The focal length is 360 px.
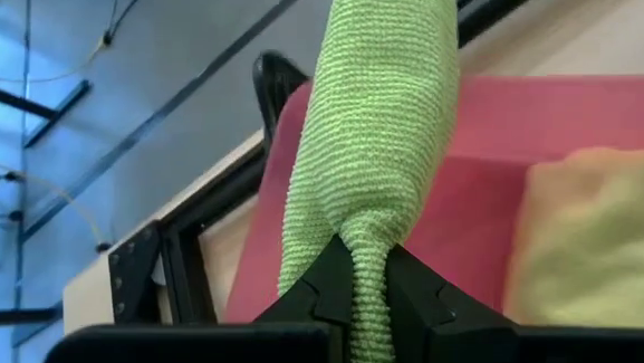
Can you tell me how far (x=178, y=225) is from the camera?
0.960 ft

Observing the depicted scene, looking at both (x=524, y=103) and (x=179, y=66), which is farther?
(x=179, y=66)

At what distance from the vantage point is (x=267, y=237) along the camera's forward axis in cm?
22.3

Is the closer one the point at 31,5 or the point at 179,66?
the point at 179,66

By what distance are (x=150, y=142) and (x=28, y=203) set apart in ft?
3.760

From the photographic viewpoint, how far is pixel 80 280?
1.114ft

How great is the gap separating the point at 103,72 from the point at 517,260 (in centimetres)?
260.3

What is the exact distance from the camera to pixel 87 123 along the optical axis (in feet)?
7.050

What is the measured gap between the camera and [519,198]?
0.165 meters

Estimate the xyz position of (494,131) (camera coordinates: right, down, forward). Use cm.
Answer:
(9.1, -2.6, 18.6)

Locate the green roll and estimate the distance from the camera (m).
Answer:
[368,283], 0.081 m

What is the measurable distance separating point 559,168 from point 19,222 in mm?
2880

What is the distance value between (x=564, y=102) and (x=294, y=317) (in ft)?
0.585

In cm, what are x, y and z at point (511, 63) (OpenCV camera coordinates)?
(10.2, -6.4, 19.1)

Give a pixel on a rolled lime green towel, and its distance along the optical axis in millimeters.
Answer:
(378,132), 96 millimeters

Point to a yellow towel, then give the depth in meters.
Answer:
[601, 244], 0.126 meters

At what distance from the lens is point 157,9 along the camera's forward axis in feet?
6.875

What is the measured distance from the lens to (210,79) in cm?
165.0

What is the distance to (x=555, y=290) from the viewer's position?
131mm

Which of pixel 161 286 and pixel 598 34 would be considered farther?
pixel 161 286
